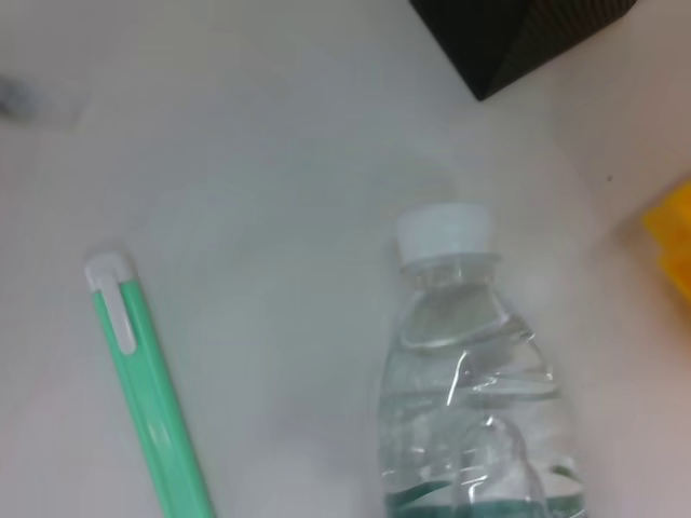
### Is the spot at pixel <278, 122> more distant from the camera than 50 centimeters?
no

### Would you say the spot at pixel <527, 387> sits under 30 centimeters away from the camera?
yes

### How far does the spot at pixel <418, 174> lie from the point of view of this shot?
24.7 centimeters

### Can you tell how far the spot at pixel <320, 262> is from the camera?
24.1 centimeters

### How far into the scene is the spot at pixel <597, 414>, counting from the camera?
23.2 centimeters

